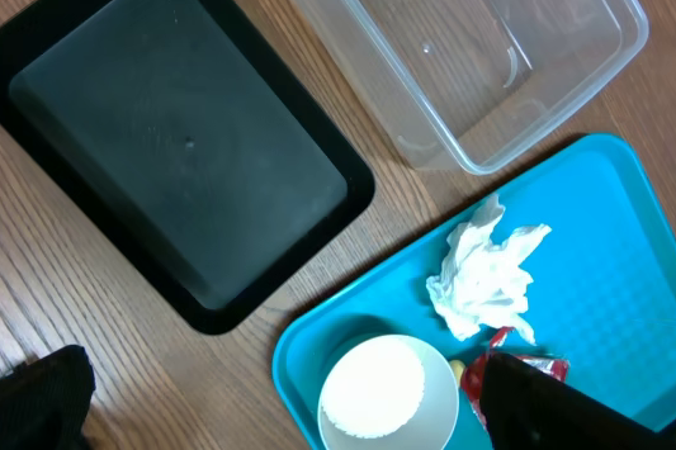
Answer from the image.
How far apart are the jaw tips and the black tray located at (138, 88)?
A) 635 mm
B) 307 mm
Answer:
B
